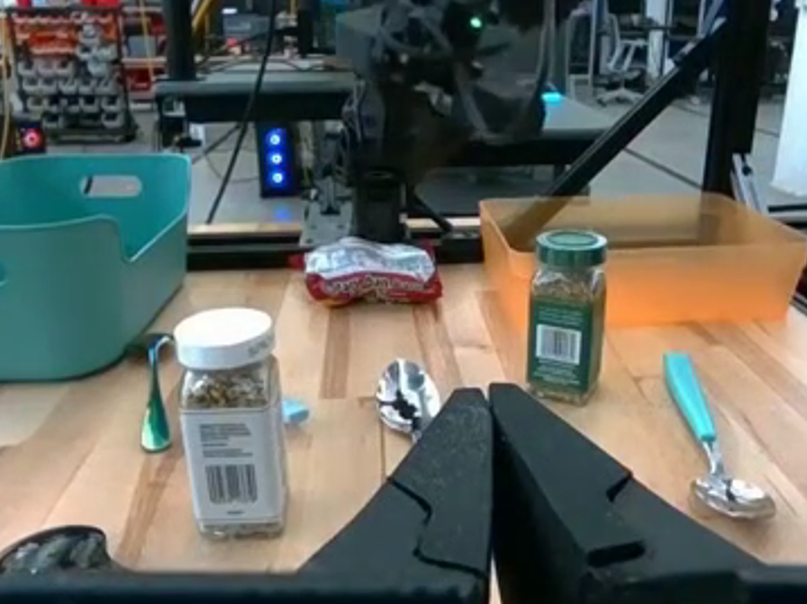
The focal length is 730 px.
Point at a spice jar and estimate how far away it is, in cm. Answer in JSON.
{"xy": [231, 402], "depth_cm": 33.4}
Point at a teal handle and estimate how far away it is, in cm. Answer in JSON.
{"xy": [686, 391], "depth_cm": 46.7}
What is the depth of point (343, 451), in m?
0.432
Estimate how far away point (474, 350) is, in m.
0.564
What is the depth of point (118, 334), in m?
0.525
